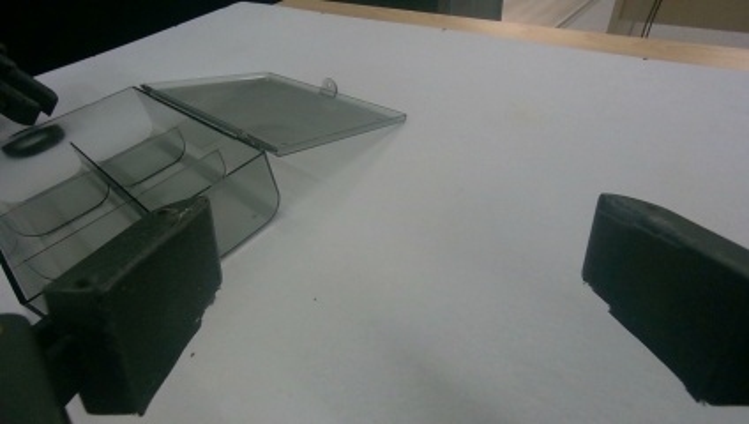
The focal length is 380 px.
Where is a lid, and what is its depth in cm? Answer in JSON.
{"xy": [285, 115], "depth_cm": 32.8}
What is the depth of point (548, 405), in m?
0.143
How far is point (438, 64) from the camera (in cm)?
36.9
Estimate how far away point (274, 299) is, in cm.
19.1
